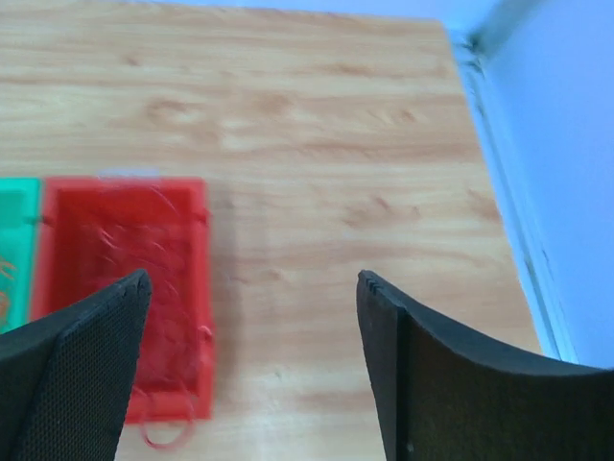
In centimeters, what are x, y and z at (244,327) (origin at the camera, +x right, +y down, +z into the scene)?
(-5.7, 8.6, 36.6)

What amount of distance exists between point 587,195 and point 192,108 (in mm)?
437

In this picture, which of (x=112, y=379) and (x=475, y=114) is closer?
(x=112, y=379)

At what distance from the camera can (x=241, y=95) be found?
0.449 meters

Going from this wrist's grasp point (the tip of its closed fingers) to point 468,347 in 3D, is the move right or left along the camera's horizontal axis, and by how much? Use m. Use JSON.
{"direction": "right", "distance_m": 0.050}

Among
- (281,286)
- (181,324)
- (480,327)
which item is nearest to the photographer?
(181,324)

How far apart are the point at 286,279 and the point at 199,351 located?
0.424ft

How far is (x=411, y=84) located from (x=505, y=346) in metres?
0.479

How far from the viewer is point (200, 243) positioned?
11.93 inches

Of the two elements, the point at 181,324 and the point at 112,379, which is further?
the point at 181,324

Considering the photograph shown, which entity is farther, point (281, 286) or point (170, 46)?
point (170, 46)

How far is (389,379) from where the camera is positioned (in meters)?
0.110

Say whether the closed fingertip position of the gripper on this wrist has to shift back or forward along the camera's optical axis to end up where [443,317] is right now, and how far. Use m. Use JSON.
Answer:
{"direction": "back", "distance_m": 0.043}

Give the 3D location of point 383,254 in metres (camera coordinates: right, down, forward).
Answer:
(0.076, 0.024, 0.425)

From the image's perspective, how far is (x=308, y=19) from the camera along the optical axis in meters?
0.510

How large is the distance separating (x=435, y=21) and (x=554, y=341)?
42.0cm

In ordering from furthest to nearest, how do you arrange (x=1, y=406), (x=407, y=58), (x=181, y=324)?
1. (x=407, y=58)
2. (x=181, y=324)
3. (x=1, y=406)

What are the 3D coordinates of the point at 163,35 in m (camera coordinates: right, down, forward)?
(-0.163, -0.222, 0.452)

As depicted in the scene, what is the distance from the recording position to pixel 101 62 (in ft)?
1.381

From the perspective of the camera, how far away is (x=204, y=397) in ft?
0.963

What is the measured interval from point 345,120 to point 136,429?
1.209 feet

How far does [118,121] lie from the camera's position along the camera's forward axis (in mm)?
403

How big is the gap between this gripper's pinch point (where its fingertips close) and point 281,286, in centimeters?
24.2

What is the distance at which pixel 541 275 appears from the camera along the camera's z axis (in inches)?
19.55

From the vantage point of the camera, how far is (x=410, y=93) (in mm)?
508

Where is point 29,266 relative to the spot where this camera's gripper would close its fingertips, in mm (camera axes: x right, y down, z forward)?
(-171, 6, 117)

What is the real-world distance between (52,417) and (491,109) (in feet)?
1.988
